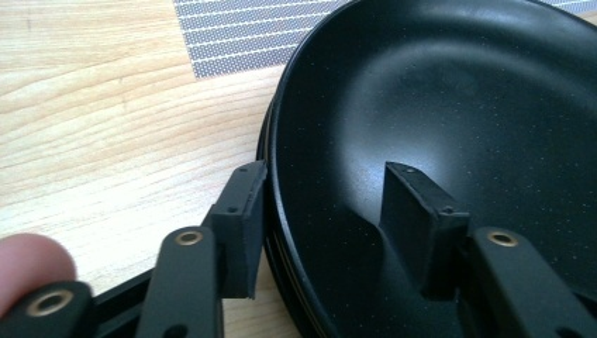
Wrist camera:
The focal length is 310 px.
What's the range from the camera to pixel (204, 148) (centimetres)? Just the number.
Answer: 15.1
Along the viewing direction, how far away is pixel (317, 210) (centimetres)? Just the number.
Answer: 10.1
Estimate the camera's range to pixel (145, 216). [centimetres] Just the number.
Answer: 13.2
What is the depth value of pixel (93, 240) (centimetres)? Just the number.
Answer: 12.5
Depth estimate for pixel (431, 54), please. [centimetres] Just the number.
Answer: 16.6
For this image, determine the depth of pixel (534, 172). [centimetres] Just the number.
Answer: 14.1
